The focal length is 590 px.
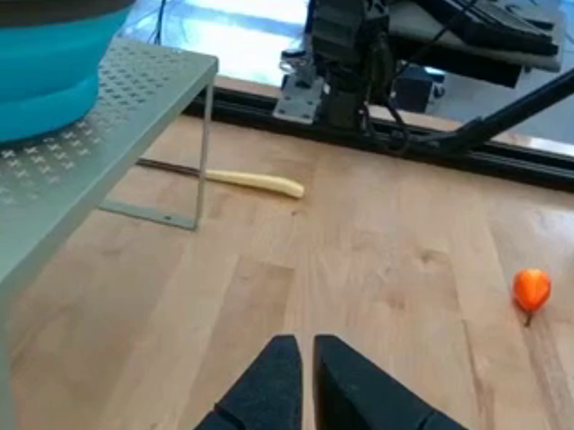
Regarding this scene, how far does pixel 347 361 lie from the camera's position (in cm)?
9.2

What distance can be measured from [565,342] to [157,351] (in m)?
0.322

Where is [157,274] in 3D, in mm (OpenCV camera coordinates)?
(-104, 48, 460)

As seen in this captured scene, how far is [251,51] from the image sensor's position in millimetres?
2957

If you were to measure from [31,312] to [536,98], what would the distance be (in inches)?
23.61

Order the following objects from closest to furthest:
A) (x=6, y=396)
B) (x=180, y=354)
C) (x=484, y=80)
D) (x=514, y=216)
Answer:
(x=6, y=396) → (x=180, y=354) → (x=514, y=216) → (x=484, y=80)

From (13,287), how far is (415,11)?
110.8cm

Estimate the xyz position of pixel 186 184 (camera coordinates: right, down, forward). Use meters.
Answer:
(-0.104, -0.031, 0.597)

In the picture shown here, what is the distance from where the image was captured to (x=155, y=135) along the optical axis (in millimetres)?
336

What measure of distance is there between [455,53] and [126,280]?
0.845m

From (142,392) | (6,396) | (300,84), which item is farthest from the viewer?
(300,84)

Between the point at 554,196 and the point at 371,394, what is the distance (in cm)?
71.4

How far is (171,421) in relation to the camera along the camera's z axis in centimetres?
33.9

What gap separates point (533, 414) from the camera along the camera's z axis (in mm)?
398

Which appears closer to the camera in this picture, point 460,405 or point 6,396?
point 6,396

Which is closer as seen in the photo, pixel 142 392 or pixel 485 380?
pixel 142 392

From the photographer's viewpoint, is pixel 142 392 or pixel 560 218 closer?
pixel 142 392

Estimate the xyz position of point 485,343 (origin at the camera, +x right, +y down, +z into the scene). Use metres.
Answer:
(0.152, 0.100, 0.456)

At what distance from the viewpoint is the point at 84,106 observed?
30.0 centimetres

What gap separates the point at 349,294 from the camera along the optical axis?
48.2 cm

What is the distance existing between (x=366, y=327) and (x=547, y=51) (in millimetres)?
809

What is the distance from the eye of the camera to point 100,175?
27.0 centimetres

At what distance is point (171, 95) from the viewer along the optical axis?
1.224 feet
